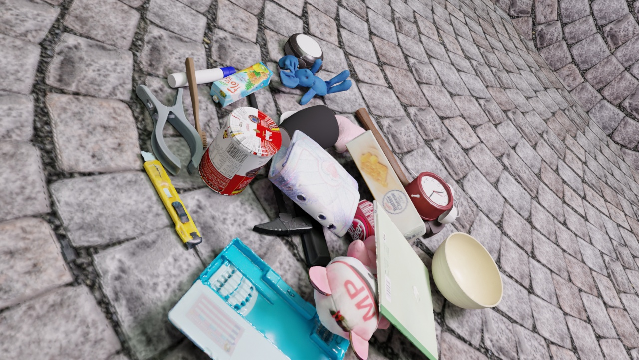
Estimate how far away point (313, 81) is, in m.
0.93
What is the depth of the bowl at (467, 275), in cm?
88.1
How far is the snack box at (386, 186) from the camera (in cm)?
87.0
